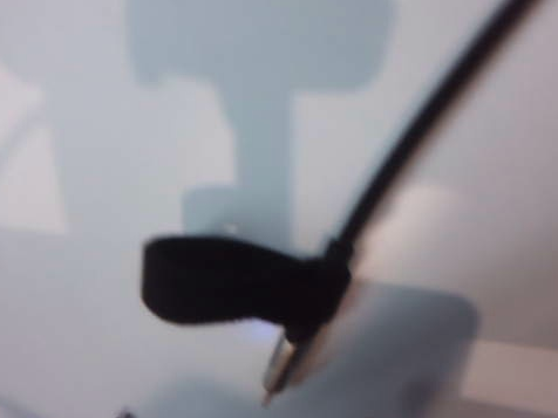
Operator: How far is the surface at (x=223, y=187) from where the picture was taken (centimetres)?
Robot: It's 12.0 centimetres away.
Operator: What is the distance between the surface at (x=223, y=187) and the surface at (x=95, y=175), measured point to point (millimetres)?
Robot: Roughly 33 millimetres in a straight line.
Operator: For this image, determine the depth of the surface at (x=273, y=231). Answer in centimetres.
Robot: It's roughly 12.1 centimetres from the lens.
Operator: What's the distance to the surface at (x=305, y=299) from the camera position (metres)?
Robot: 0.115 metres from the camera.
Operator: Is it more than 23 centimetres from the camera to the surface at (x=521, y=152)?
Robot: no
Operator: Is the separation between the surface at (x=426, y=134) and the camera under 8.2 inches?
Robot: yes
